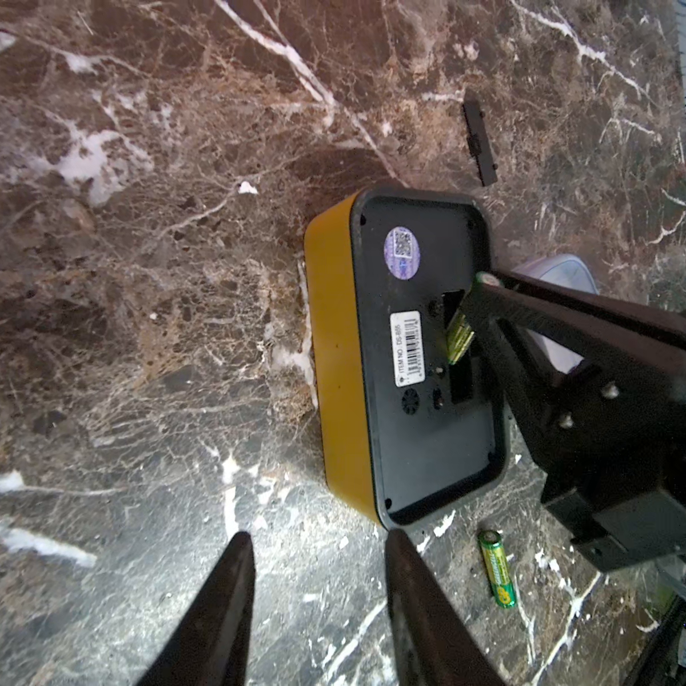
- Along the line the hand is pointing, how far ahead of the fingertips does the battery at 492,549 lie?
- The approach-axis offset between the TCP and the battery at 492,549 is 10.3 centimeters.
- How far across, left or right, is the battery at 492,549 from the jaws?
- The off-center distance of the battery at 492,549 from the gripper centerline is 11.6 centimeters right.
